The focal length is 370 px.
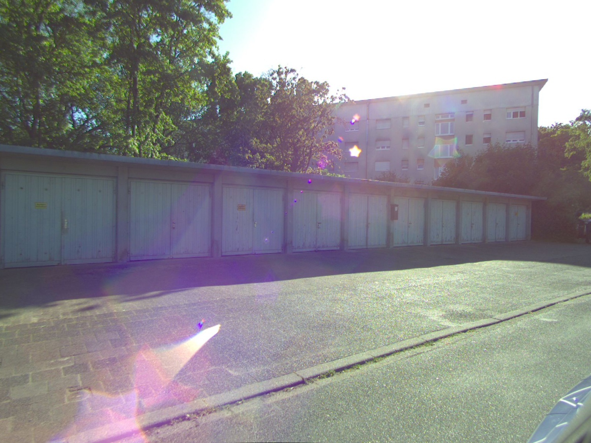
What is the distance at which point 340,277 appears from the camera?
339 inches

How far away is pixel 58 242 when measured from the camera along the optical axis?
29.8 ft

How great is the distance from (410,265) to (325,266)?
2.73m

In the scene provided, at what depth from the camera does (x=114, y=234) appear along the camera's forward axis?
32.4 ft

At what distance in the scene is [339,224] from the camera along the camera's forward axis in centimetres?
1490

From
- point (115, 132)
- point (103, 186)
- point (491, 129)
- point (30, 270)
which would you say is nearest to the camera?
point (30, 270)

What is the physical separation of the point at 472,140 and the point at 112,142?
4562 centimetres

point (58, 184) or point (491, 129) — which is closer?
point (58, 184)

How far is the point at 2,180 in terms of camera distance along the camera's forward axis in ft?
27.3

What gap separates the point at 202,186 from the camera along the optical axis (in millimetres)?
11378

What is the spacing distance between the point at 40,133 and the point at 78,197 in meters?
12.2

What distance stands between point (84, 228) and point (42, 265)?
1.27 metres

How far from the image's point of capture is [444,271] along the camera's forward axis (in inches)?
403

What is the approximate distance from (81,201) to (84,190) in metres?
0.28

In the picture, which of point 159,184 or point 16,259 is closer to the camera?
point 16,259

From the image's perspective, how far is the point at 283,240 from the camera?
43.5ft

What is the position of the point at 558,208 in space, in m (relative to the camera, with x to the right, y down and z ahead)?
(17.68, -0.88, 25.66)

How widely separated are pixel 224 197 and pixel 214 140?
2110 centimetres

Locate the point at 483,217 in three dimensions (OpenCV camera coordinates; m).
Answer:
(10.76, -0.23, 21.61)

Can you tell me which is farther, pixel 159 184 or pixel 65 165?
pixel 159 184

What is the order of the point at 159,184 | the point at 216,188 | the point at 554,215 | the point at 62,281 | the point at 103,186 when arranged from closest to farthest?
the point at 62,281
the point at 103,186
the point at 159,184
the point at 216,188
the point at 554,215

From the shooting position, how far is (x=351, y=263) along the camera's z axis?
11.5 meters

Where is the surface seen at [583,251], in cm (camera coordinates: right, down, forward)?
(1272, 127, 1695)
